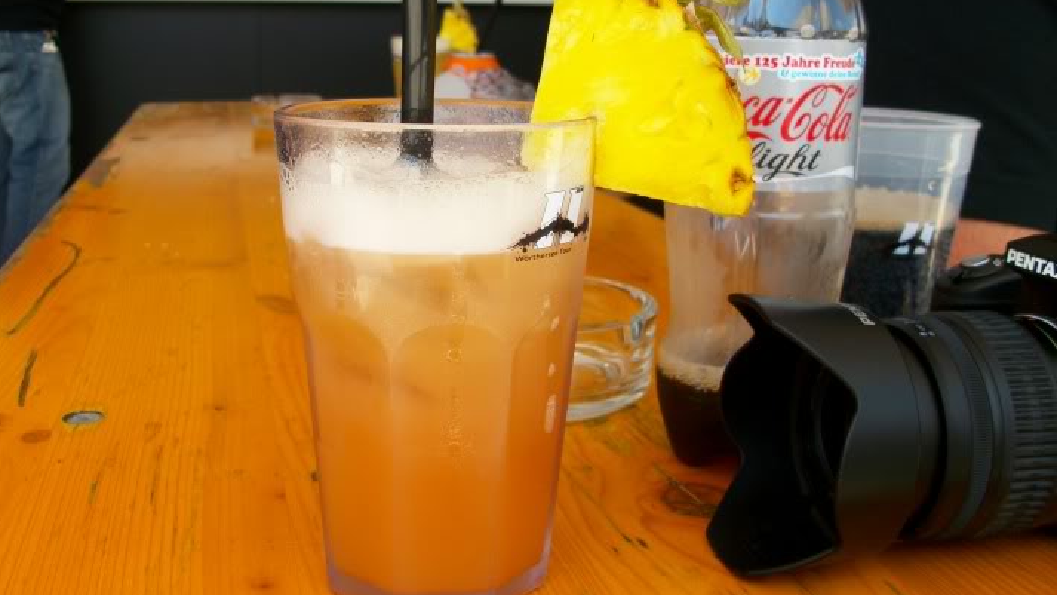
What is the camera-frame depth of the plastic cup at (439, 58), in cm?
166.8
